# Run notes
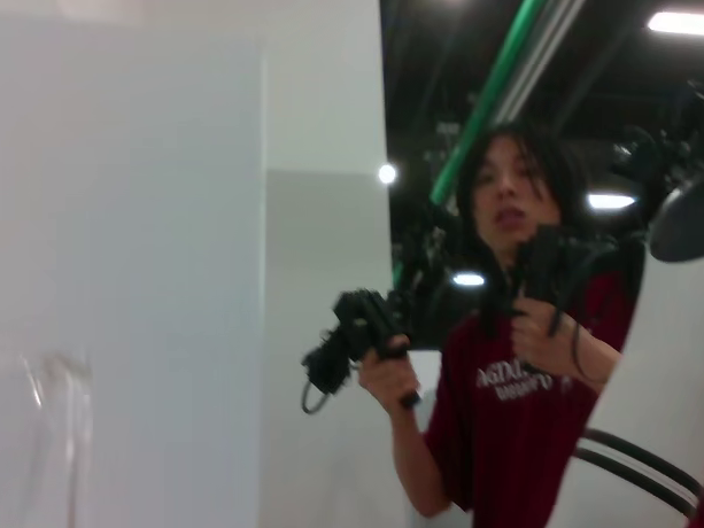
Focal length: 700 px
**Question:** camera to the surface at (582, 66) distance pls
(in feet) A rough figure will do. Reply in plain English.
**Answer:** The depth is 12 ft.

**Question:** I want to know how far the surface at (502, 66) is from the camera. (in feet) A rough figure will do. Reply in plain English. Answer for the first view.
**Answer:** The camera is 11 ft from the surface at (502, 66).

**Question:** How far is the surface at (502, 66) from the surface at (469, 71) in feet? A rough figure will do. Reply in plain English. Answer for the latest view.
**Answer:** Just about 3 ft.

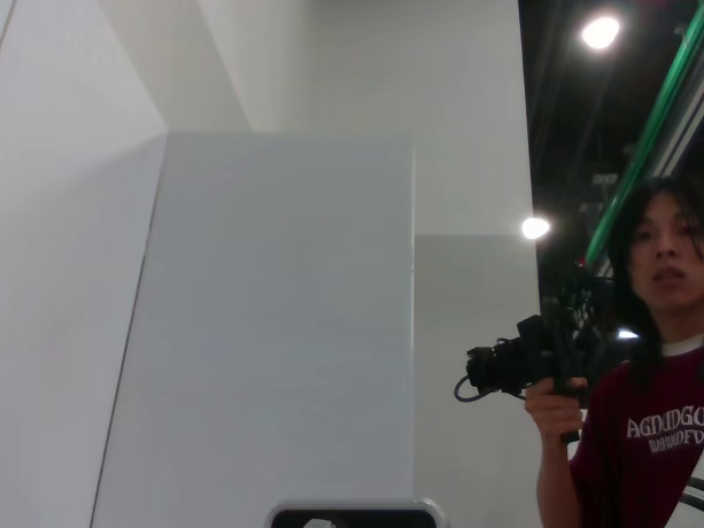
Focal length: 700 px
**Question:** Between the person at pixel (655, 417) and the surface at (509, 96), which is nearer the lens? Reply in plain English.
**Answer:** The person at pixel (655, 417) is closest.

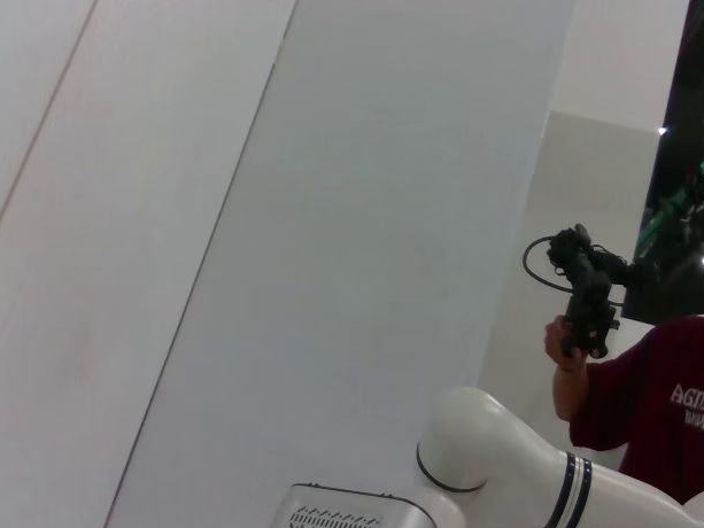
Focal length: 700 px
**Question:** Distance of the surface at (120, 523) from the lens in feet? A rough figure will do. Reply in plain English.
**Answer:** Maybe 3 ft.

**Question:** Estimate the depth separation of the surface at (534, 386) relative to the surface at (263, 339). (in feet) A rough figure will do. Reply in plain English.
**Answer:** 3 ft farther.

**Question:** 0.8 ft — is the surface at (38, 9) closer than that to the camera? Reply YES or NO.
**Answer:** NO

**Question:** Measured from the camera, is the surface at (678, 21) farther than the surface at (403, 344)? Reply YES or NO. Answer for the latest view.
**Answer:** YES

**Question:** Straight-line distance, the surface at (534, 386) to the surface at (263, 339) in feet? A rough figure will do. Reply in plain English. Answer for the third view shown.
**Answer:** Around 4 ft, point to point.

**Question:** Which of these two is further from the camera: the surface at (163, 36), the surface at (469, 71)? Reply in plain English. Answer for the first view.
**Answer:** The surface at (469, 71), I'd say.

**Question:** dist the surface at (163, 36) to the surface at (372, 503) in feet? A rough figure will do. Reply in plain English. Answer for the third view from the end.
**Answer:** Around 4 ft.

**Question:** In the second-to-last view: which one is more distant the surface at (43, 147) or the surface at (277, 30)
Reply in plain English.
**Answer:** The surface at (277, 30) is deeper.

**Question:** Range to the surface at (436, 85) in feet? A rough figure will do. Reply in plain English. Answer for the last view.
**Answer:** Close to 3 ft.

